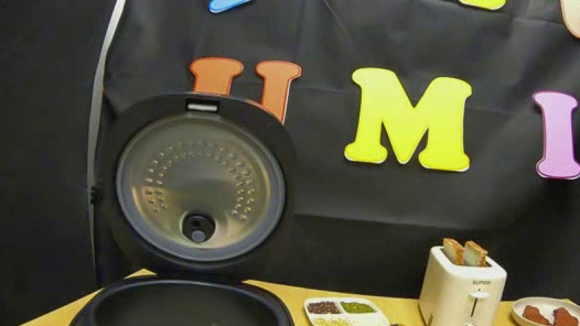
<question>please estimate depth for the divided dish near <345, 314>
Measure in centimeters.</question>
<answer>63.9</answer>
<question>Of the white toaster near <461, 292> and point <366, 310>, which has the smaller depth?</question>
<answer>white toaster near <461, 292></answer>
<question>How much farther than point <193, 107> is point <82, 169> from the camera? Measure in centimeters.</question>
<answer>55.6</answer>
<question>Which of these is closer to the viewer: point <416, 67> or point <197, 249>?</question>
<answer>point <197, 249></answer>
